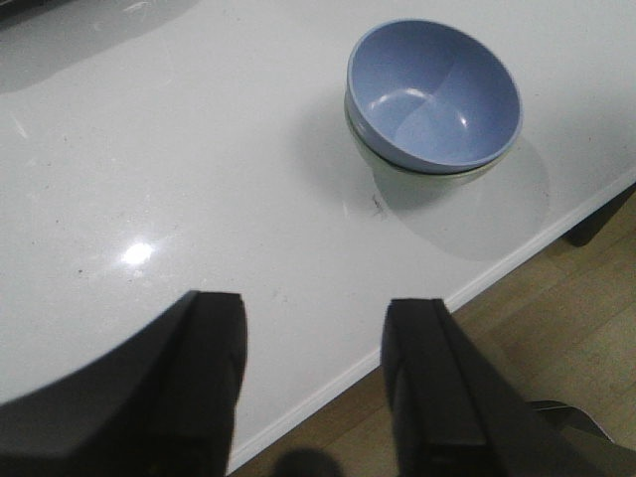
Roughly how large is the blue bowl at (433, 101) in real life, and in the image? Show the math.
Physical size ≈ 12.9 cm
Opposite edges: (346, 96), (519, 96)
Apparent size = 519 − 346 = 173 px
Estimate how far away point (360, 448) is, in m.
0.951
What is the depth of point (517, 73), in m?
0.454
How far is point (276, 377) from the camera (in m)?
0.332
